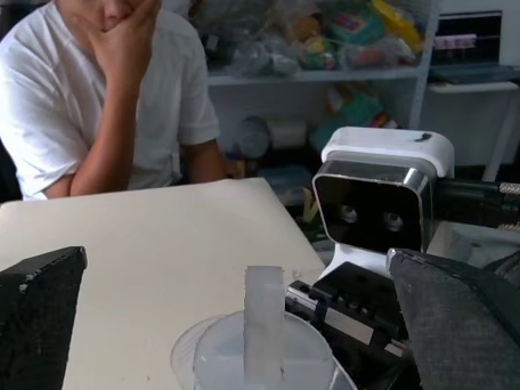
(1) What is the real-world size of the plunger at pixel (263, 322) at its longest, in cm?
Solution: Looks like 2.9 centimetres.
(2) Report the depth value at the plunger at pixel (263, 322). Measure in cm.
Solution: Roughly 10.8 centimetres.
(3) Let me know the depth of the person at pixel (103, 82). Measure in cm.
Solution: It's about 80.7 centimetres away.
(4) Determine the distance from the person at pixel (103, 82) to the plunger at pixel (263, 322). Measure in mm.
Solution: Straight line: 779 millimetres.
